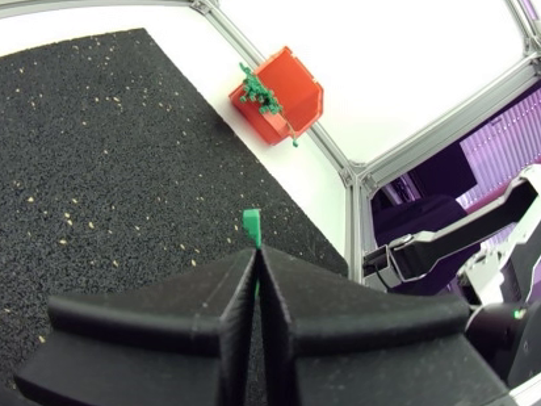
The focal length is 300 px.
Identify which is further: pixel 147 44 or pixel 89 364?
pixel 147 44

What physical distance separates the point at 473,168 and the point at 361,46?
8.088 feet

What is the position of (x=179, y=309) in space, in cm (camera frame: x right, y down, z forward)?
(-1.4, 1.7, 4.3)

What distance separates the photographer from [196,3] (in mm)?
641

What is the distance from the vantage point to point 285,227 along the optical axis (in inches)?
18.08

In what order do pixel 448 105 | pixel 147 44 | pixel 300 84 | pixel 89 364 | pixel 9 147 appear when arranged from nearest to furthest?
pixel 89 364, pixel 9 147, pixel 147 44, pixel 300 84, pixel 448 105

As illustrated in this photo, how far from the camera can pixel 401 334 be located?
0.039 metres

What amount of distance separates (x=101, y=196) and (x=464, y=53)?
888 millimetres

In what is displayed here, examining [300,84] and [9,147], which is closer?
[9,147]

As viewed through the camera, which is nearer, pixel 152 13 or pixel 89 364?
pixel 89 364

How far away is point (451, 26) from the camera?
59.2 cm

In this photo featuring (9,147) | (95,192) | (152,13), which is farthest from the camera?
(152,13)

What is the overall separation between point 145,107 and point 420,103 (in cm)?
72.8

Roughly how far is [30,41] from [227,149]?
0.324 metres

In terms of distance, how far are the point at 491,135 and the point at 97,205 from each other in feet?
9.974

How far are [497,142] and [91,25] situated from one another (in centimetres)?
309.7

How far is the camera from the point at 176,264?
10.80 inches

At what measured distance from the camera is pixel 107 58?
12.30 inches

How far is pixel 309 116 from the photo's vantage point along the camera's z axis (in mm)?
564

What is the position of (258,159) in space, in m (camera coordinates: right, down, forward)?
(-0.021, -0.072, 0.494)

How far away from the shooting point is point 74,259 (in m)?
0.194

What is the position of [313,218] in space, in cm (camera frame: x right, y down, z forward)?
(8.3, 3.1, 58.0)

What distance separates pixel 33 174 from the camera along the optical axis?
0.189 meters
